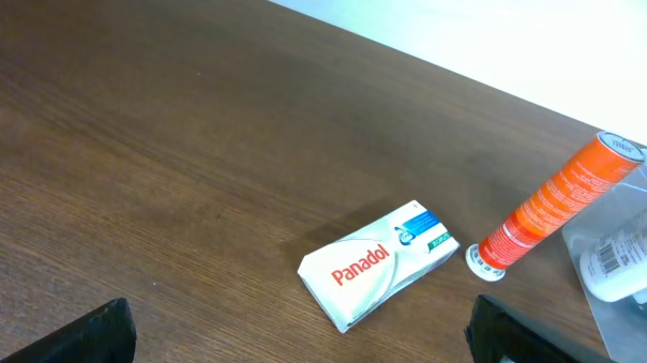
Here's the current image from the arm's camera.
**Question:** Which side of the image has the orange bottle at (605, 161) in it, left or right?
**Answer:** Right

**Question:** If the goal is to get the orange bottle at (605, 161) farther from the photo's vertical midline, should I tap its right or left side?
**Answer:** Left

